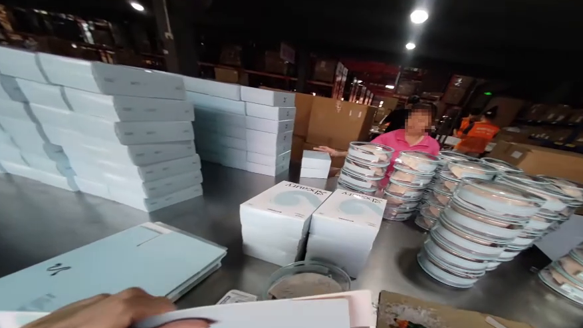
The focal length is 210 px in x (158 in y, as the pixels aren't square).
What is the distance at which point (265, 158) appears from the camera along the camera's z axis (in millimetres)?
1083

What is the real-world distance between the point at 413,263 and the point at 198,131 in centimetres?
115.8

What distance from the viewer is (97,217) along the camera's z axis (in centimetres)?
84.6

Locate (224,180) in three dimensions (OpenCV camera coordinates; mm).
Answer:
(-363, 136, 1320)

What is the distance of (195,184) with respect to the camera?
84.1 centimetres

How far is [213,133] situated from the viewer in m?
1.136

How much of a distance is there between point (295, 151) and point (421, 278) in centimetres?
210.2

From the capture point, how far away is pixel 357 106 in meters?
1.919

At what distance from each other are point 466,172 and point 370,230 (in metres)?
0.428

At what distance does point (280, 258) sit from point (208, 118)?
2.891ft

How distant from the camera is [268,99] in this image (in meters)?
0.925

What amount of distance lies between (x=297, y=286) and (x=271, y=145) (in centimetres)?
78.8

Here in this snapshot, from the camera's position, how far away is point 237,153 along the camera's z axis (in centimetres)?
114.4

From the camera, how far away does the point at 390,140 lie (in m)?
1.305

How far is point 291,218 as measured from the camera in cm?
39.9

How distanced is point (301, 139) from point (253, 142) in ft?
4.711

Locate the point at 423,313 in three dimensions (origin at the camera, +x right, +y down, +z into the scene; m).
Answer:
(0.255, 0.394, 0.310)

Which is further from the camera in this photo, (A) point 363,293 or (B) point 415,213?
(B) point 415,213

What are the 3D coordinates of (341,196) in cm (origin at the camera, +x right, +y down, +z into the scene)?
(12.1, 10.4, 49.6)
